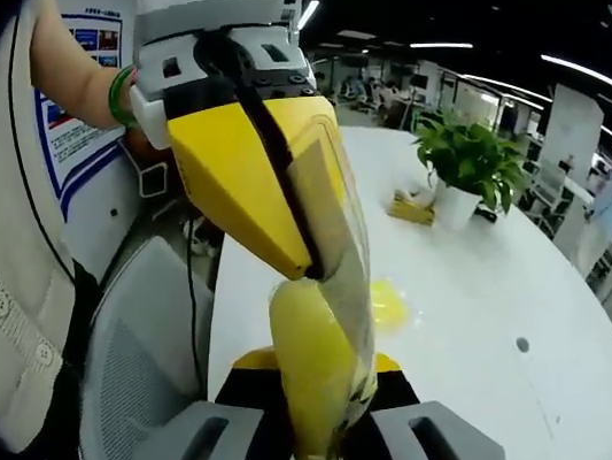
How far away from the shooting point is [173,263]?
1.184 feet

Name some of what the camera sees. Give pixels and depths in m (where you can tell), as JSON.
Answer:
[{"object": "yellow silicone block", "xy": [312, 370]}, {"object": "potted plant", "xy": [467, 166], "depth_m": 0.478}]

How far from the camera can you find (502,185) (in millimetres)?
501

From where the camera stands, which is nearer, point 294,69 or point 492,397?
point 294,69

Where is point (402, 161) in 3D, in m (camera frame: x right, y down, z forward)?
(0.464, -0.336, 1.082)

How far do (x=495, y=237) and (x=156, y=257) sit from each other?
2.923 ft

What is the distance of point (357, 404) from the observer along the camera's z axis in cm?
5.9

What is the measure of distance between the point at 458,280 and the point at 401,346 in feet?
0.79

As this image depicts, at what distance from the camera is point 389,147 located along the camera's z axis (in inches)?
49.91

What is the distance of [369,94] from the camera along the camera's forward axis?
16.174ft

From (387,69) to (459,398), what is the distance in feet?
19.74

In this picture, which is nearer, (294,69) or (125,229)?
(294,69)

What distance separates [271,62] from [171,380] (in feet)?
1.27

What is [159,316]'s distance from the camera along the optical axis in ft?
0.98

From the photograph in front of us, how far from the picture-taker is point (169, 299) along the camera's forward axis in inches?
12.91

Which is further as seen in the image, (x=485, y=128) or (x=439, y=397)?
(x=485, y=128)

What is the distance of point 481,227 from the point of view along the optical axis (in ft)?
2.15

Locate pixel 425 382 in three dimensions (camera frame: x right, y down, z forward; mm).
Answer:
(185, 238, 292)
